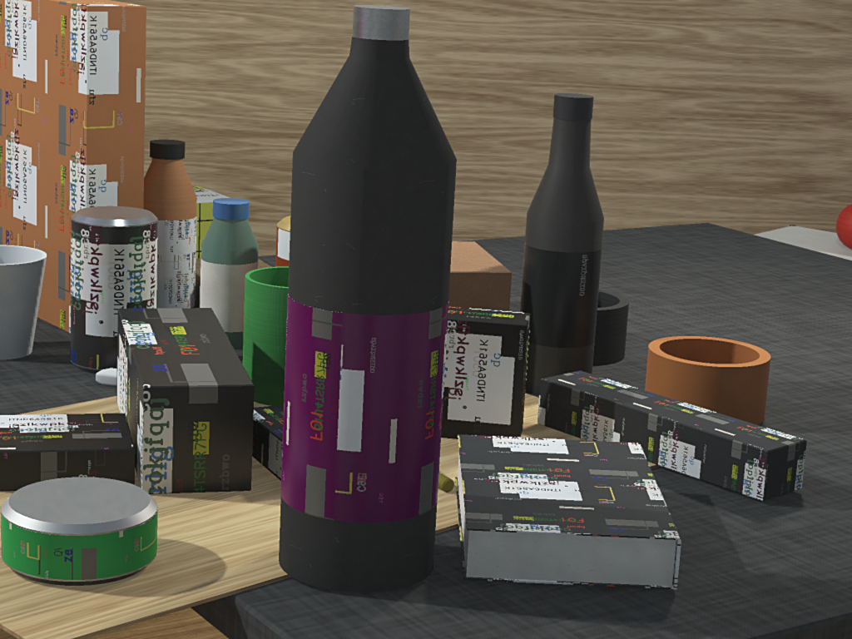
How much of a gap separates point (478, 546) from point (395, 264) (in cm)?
17.3

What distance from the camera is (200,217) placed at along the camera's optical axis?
326.1cm

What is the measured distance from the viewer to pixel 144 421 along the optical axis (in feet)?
3.486

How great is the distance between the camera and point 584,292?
133.1cm

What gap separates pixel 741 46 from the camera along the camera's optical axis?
3.723m

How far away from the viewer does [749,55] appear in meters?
3.729

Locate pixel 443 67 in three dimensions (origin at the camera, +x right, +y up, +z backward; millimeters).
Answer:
(36, 533, -3670)

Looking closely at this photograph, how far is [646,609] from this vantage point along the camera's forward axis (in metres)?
0.945

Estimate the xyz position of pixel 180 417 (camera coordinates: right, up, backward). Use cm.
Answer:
(-15.2, -6.0, -106.8)

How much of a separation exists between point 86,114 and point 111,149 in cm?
3.7

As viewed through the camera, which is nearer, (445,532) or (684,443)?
(445,532)

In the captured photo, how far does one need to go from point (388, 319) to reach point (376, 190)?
69 millimetres

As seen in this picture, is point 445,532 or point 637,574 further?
point 445,532

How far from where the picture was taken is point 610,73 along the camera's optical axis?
3708 millimetres

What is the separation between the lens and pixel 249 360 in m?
1.281

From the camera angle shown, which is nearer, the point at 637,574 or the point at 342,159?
the point at 342,159

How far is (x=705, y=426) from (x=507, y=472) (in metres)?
0.173
